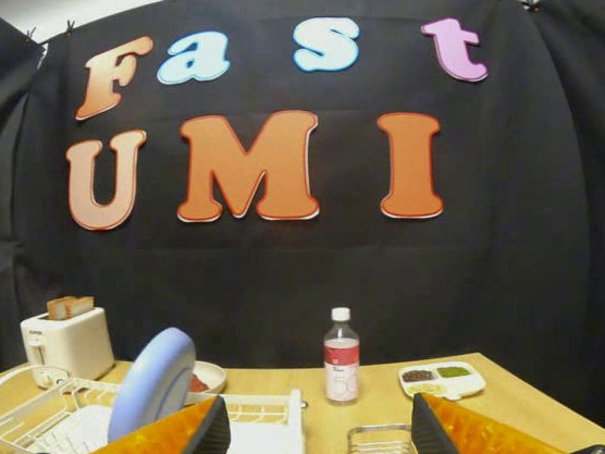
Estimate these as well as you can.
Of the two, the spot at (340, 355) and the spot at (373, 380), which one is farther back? The spot at (373, 380)
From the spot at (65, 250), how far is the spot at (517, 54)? ~58 inches
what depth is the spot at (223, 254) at ~33 inches
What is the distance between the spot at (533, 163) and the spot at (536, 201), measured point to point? ~5 inches
